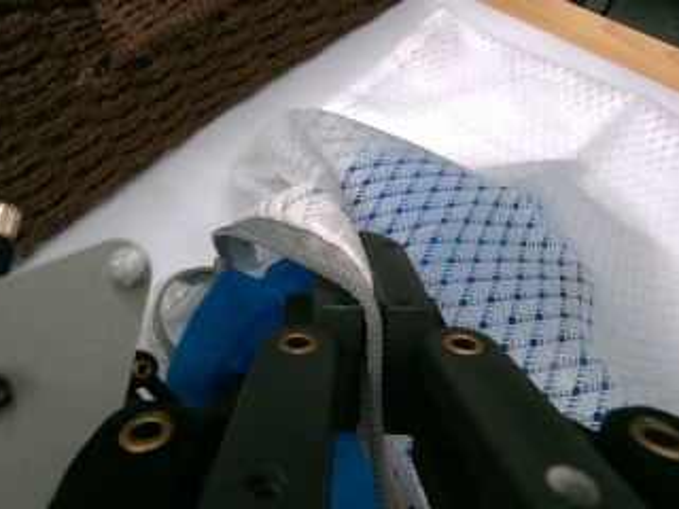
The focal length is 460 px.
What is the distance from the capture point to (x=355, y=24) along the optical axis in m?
0.300

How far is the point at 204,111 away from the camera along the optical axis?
10.07 inches

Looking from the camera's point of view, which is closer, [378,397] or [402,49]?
[378,397]

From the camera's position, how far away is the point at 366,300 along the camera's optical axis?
8.6 centimetres

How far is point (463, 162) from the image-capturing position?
0.246 metres

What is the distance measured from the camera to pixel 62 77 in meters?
0.181

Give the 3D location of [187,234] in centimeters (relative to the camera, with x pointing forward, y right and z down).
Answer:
(23.0, -7.7, -1.0)

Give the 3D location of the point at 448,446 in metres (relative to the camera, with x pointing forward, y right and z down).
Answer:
(0.066, 0.015, 0.027)

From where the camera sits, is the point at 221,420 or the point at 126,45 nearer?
the point at 221,420

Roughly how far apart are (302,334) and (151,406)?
0.026 meters

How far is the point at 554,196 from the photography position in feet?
0.747

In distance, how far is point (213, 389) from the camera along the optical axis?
11.7 cm

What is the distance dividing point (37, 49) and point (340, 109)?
15.3cm

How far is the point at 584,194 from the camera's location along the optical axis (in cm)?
23.3

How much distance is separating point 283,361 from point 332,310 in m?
0.018

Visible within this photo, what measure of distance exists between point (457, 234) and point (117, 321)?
134 millimetres

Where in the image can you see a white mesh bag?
[542, 191]

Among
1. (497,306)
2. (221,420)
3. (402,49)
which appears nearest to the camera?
(221,420)
